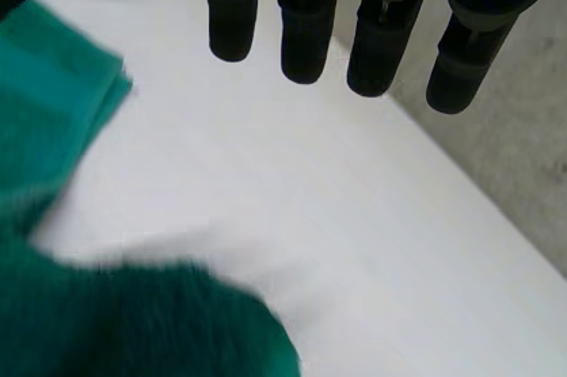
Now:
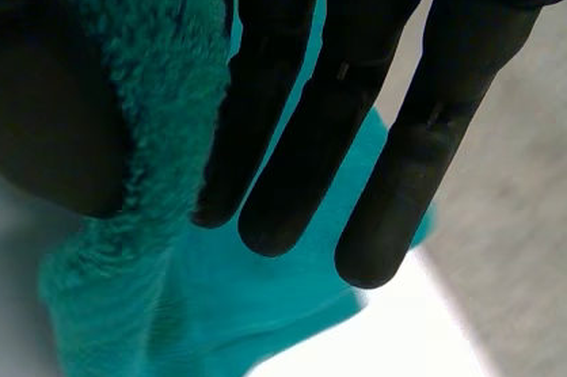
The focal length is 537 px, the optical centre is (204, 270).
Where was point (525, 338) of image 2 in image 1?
out of view
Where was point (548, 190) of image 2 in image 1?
out of view
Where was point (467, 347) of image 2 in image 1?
out of view
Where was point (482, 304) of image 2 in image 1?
out of view
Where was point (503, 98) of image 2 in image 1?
out of view
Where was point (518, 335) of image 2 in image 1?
out of view
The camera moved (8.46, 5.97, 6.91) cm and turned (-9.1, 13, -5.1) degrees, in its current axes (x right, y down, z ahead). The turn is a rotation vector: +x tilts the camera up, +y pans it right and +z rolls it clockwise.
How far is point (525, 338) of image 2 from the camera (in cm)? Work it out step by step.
Same point in image 1: out of view, so can't triangulate
Depth by eye: about 57.3 cm
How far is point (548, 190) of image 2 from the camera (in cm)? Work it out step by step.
Same point in image 1: out of view, so can't triangulate
Depth by eye: about 52.2 cm
